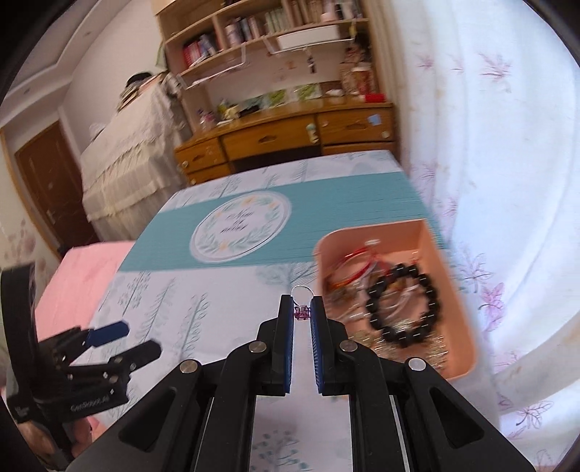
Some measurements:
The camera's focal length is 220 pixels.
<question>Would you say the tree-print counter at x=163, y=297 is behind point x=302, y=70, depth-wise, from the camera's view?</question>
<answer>no</answer>
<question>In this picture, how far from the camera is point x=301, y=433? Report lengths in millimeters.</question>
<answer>147mm</answer>
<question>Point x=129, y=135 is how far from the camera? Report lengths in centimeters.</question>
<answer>105.8cm</answer>
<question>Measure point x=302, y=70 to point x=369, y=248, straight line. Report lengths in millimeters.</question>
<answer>1438mm</answer>
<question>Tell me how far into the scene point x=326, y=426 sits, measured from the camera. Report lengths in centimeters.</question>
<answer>14.8cm</answer>
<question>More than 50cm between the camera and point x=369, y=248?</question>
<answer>no</answer>
